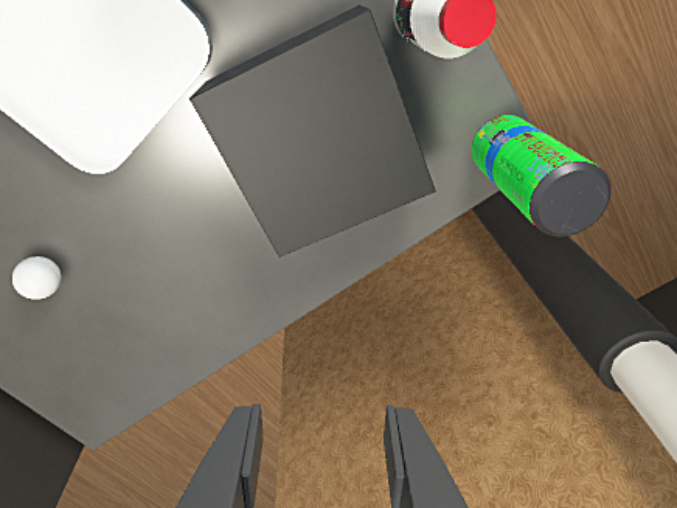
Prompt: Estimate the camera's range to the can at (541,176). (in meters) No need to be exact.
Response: 0.32m.

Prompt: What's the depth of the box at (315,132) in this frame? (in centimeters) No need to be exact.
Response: 35cm.

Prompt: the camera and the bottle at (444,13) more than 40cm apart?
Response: No.

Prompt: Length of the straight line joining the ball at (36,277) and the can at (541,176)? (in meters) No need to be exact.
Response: 0.42m.

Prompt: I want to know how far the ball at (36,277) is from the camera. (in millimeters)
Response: 435mm.

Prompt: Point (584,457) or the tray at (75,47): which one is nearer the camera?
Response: The tray at (75,47).

